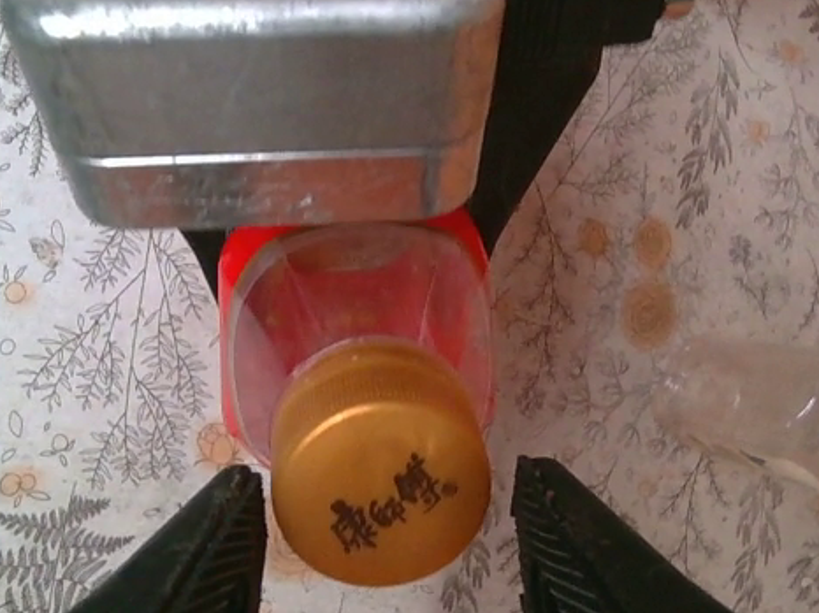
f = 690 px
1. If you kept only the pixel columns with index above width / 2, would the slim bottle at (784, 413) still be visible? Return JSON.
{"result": "yes"}
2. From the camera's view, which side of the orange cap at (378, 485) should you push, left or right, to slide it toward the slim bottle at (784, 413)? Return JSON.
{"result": "left"}
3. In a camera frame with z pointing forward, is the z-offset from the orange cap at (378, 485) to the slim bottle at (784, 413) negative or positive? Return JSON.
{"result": "positive"}
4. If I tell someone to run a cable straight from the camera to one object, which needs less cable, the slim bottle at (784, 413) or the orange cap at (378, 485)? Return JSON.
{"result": "the orange cap"}
